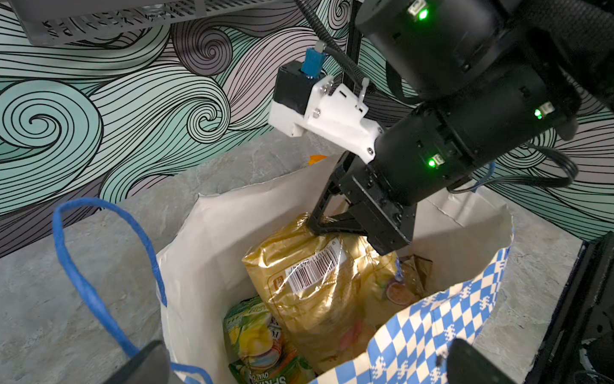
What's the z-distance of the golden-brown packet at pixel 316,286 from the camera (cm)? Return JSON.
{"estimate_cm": 27.3}
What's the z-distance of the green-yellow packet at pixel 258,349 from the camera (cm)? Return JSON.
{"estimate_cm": 33.9}
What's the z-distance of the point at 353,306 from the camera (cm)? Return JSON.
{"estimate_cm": 29.5}
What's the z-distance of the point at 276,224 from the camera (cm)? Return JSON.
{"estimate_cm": 35.9}
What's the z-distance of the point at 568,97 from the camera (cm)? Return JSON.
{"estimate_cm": 15.3}
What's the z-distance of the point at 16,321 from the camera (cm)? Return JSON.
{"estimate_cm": 44.2}
